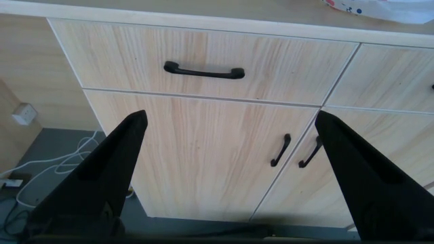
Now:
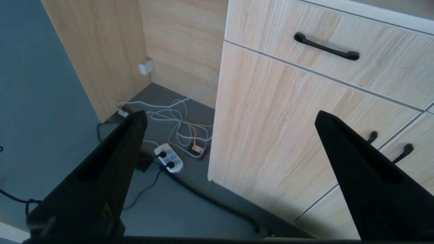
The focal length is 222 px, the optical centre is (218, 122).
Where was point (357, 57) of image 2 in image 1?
[243, 75]
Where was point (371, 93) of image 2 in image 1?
[270, 102]
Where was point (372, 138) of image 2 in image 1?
[287, 141]
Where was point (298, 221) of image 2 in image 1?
[253, 219]
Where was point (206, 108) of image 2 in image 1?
hidden
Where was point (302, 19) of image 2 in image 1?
[164, 47]
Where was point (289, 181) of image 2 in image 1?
[229, 194]
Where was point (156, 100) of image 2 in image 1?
[56, 148]
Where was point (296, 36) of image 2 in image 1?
[166, 68]
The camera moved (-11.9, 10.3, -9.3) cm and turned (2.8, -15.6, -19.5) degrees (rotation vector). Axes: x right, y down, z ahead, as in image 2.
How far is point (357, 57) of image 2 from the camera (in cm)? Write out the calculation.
Same point in image 1: (243, 75)
Lens distortion: small
Corrected for the turn = (243, 75) rotated by (-2.8, 15.6, 19.5) degrees = (320, 105)
Parallax in y = 105 − 57 = 48 px
Pixels from centre = 105 − 122 = -17 px
Depth = (focal length × move down − pixels from centre × move ahead) / parallax = (222 × 10.3 − (-17) × (-9.3)) / 48 = (2286.6 − 158.1) / 48 = 2128.5 / 48 = 44.3 cm
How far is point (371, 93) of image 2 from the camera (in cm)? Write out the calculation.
Same point in image 1: (270, 102)
Lens distortion: small
Corrected for the turn = (270, 102) rotated by (-2.8, 15.6, 19.5) degrees = (341, 143)
Parallax in y = 143 − 93 = 50 px
Pixels from centre = 143 − 122 = 21 px
Depth = (focal length × move down − pixels from centre × move ahead) / parallax = (222 × 10.3 − 21 × (-9.3)) / 50 = (2286.6 − (-195.3)) / 50 = 2481.9 / 50 = 49.6 cm
